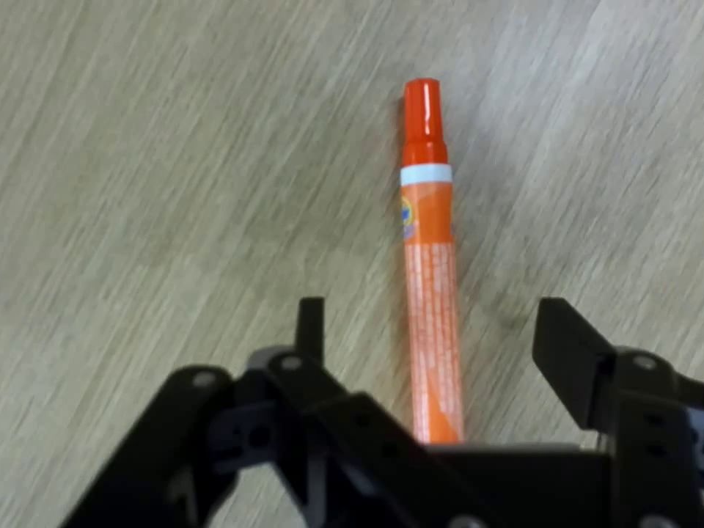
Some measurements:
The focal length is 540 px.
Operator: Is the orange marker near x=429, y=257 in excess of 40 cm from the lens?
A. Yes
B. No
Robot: B
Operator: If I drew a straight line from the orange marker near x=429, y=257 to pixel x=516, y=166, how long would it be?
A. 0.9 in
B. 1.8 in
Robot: B
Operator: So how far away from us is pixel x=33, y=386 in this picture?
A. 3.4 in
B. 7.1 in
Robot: B
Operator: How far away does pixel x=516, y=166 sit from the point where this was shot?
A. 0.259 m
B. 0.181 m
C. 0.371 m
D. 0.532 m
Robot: B
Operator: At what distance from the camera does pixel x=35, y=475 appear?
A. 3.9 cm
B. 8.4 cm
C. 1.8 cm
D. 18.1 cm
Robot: D
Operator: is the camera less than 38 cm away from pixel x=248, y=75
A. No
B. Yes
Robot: B
